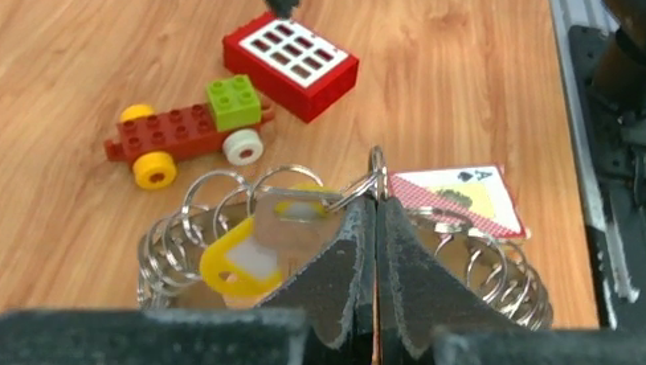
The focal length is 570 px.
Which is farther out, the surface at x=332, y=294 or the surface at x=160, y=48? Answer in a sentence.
Of the surface at x=332, y=294 and the surface at x=160, y=48, the camera is farther from the surface at x=160, y=48.
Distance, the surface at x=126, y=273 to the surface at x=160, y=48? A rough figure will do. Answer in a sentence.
The straight-line distance between the surface at x=126, y=273 and the surface at x=160, y=48 is 22 centimeters.
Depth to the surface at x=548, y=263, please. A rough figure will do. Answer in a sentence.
The z-distance from the camera to the surface at x=548, y=263 is 41 centimeters.
